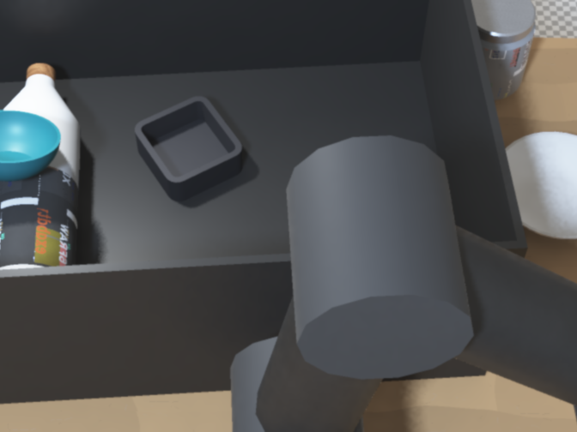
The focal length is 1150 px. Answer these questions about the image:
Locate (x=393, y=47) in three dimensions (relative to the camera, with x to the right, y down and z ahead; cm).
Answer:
(11.6, -18.7, 127.2)

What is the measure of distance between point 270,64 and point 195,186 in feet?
0.626

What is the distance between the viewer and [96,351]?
0.982 m

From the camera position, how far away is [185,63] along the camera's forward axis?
49.90 inches

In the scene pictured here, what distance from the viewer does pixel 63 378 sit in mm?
1020

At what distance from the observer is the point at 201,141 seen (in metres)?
1.222

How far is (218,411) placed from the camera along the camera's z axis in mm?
1051

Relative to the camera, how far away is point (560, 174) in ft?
3.950

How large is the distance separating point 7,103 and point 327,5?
14.44 inches

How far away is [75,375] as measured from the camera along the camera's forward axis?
1.016 m

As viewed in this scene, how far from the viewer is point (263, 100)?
1259mm

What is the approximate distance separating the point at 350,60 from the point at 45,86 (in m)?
0.340

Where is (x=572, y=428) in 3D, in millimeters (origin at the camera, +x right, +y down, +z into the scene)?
(257, 193, 1046)

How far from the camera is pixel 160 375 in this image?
3.375 ft

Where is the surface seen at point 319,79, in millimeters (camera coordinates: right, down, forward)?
(35, -153, 1277)
